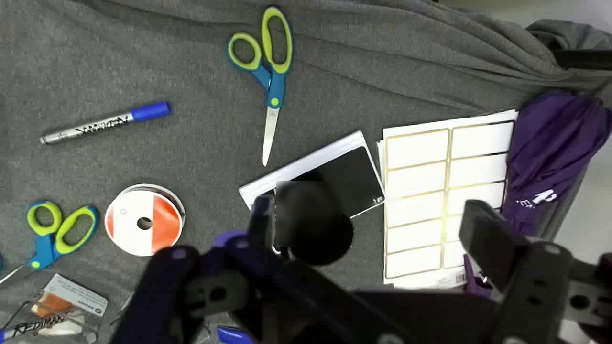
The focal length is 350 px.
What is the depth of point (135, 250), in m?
0.490
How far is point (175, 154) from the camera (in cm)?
48.4
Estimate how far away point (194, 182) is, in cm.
50.1
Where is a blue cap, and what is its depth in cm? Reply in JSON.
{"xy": [156, 110], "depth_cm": 44.5}
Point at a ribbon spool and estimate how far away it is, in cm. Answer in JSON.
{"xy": [145, 211], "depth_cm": 47.6}
